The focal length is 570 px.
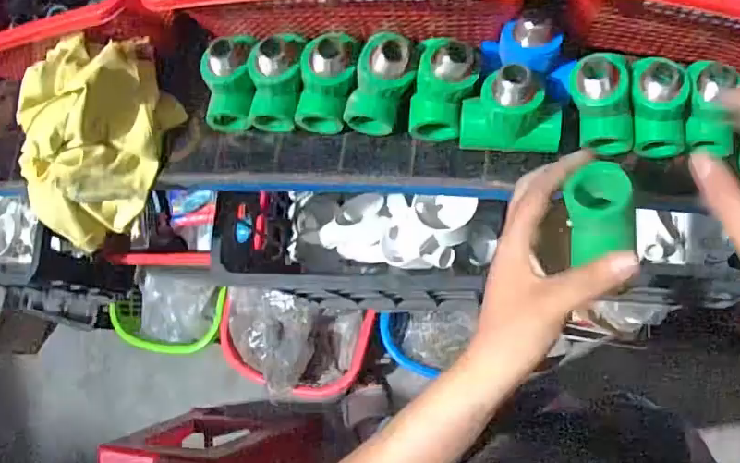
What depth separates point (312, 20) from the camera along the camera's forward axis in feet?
1.210

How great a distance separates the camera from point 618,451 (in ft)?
1.057

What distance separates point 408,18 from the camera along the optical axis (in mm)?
359

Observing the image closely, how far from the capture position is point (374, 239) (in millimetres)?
640

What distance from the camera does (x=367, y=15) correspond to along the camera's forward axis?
0.359 metres

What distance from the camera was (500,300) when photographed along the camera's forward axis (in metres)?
0.292

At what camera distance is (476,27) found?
35.4cm
